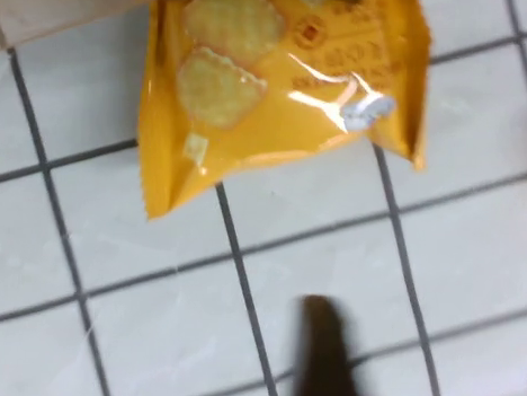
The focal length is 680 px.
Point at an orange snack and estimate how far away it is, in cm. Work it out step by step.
Pixel: (275, 76)
Edges: (143, 91), (428, 35)
Apparent size = sqrt((428 - 143)**2 + (91 - 35)**2) = 290 px
Real size ~ 7.8 cm
Distance from the camera = focal length * real size / apparent size = 680 * 7.8 / 290 = 18.3 cm
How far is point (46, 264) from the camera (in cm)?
20.5
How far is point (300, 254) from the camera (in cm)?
20.6
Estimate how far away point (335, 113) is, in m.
0.18
